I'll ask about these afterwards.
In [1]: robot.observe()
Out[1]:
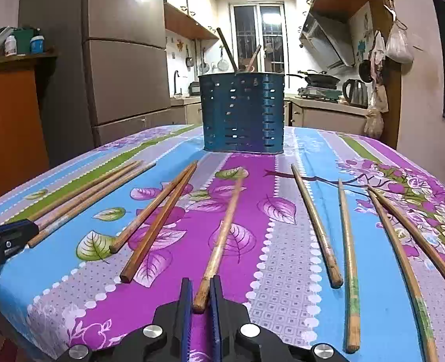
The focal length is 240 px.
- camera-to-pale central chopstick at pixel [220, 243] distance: 167 mm.
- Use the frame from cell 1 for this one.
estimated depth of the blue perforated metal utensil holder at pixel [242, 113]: 401 mm.
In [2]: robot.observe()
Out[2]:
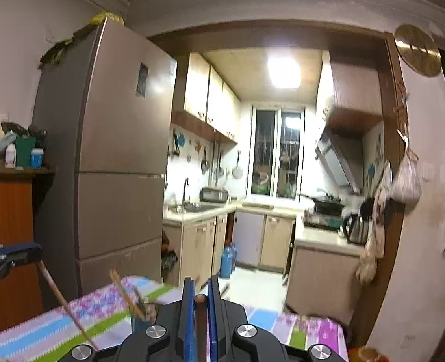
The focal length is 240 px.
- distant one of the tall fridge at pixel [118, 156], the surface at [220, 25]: The surface at [220, 25].
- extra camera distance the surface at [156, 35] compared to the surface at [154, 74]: 371 mm.
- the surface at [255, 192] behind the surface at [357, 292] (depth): 2271 mm.
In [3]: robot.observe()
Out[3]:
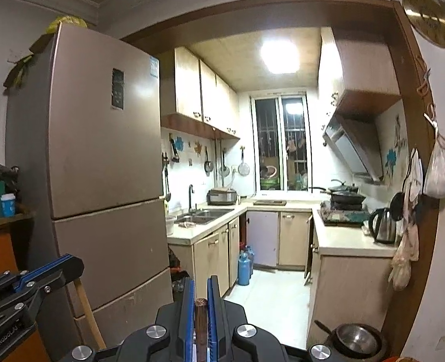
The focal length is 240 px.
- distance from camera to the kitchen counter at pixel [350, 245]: 1225 mm.
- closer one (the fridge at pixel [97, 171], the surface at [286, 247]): The fridge at pixel [97, 171].
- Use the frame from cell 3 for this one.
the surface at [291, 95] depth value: 3098 mm.
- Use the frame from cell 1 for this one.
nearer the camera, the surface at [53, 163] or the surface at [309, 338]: The surface at [309, 338].
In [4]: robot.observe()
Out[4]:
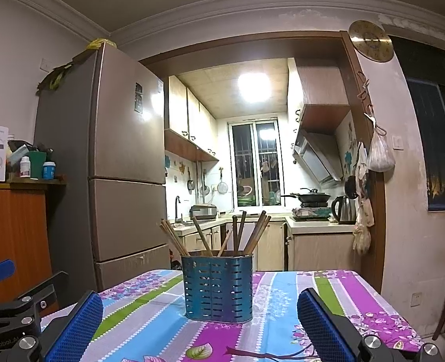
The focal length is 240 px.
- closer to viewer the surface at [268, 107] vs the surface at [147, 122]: The surface at [147, 122].
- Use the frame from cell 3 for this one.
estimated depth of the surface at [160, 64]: 1730 mm.
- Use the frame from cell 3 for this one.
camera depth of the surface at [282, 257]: 2738 mm.
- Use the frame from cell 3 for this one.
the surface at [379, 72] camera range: 1078 mm.
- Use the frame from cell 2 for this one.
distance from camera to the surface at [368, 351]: 874 mm.
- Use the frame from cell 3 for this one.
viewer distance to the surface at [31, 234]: 702 mm.
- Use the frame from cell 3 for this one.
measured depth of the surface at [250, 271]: 2539 mm.
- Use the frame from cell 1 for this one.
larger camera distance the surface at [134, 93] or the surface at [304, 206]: The surface at [134, 93].
